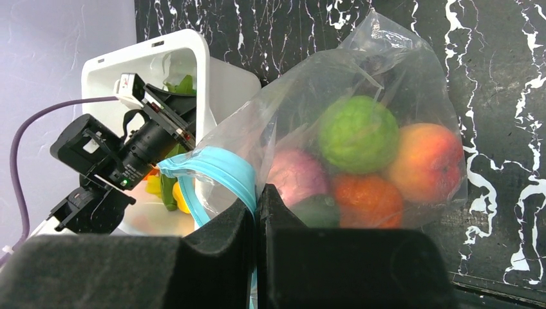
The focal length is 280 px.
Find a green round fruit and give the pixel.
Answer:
[357,132]

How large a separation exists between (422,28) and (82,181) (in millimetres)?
487

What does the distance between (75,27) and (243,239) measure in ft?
2.597

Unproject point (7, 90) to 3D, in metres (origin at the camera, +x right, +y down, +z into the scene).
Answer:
(-0.538, -0.136, 0.560)

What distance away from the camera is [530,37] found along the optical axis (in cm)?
25.9

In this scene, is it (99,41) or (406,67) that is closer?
(406,67)

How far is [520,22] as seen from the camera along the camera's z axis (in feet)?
0.861

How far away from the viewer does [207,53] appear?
1.110 ft

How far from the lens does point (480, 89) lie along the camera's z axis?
28.4 cm

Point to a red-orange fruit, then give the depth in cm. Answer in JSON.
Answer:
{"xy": [425, 161], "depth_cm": 25.0}

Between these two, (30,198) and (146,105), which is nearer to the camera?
(146,105)

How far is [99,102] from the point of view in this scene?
1.984 feet

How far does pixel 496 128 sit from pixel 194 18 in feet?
1.802

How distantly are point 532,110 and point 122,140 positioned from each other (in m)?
0.497

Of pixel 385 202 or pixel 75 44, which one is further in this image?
pixel 75 44

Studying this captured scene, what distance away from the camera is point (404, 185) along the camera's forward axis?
247 mm

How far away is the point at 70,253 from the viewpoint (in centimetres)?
3.2

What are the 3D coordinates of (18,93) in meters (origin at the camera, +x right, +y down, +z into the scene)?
(-0.528, -0.133, 0.572)

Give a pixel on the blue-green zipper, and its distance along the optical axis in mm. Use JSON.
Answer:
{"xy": [219, 167], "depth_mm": 112}

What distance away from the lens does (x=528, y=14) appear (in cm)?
25.9
